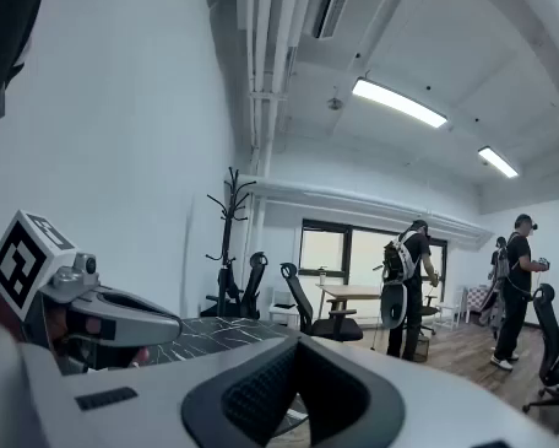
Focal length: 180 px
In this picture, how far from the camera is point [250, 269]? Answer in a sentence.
The distance from the camera to point [250, 269] is 256.0 centimeters.

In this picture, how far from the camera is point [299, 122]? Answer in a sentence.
The distance from the camera to point [299, 122] is 298.1 centimeters.

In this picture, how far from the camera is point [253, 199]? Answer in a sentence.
The distance from the camera to point [253, 199] is 271.2 centimeters.

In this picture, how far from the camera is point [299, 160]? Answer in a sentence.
The distance from the camera to point [299, 160] is 293.2 centimeters.

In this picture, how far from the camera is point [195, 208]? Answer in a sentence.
The distance from the camera to point [195, 208] is 156.1 centimeters.

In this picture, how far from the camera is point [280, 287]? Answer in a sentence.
The distance from the camera to point [280, 287] is 258.3 centimeters.

